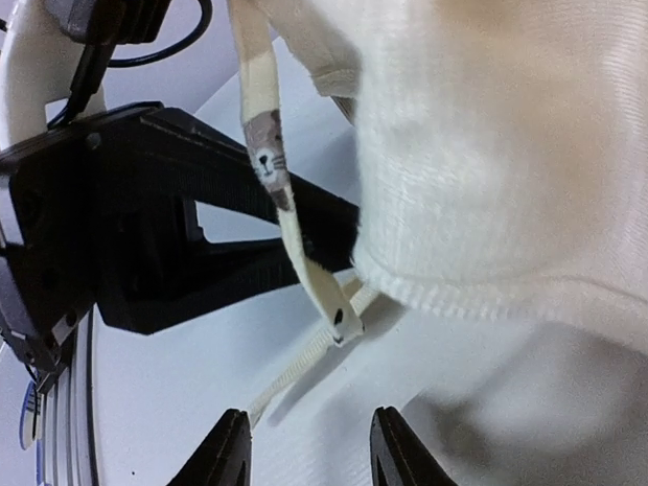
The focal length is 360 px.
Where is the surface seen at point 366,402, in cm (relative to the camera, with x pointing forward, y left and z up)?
(11.2, -1.4, -5.4)

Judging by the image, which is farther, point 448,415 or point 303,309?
point 303,309

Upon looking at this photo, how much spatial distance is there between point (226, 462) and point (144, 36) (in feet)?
0.388

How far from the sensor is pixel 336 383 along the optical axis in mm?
123

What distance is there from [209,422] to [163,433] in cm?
3.8

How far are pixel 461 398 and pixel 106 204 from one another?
11.4cm

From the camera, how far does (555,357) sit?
0.282 ft

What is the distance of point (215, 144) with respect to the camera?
0.092m

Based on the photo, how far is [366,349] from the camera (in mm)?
124

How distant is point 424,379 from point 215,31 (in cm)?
47.6

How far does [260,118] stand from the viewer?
8.1cm

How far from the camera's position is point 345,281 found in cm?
13.3

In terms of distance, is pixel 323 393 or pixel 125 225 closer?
pixel 125 225

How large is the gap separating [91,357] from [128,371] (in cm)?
8.0

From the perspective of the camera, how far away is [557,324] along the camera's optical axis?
0.296 ft

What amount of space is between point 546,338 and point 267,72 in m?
0.107

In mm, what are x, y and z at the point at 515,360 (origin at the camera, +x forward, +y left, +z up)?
(93, -57, -35)

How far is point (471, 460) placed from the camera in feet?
0.275

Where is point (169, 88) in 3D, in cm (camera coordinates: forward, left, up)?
(42.1, 20.5, 20.8)

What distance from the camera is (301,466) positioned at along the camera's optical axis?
110mm

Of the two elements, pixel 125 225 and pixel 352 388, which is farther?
pixel 352 388

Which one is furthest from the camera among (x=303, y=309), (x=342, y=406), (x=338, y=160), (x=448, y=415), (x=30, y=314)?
(x=338, y=160)

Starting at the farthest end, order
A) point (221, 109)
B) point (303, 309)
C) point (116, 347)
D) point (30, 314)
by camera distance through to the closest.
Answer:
point (221, 109) > point (116, 347) > point (303, 309) > point (30, 314)
